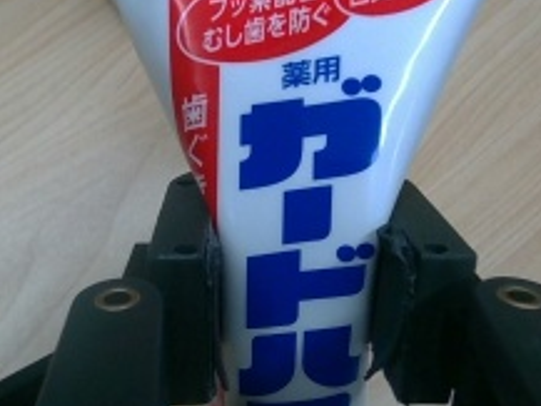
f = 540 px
From the viewpoint of this photo, the glossy white toothpaste tube at <305, 148> is 8.4 cm away.
From the viewpoint of this photo, pixel <372, 73> is 8.1 cm away.
From the viewpoint of this photo, pixel <128, 352> is 6.3 cm away.
From the viewpoint of this photo, pixel <38, 252> is 19.2 cm away.
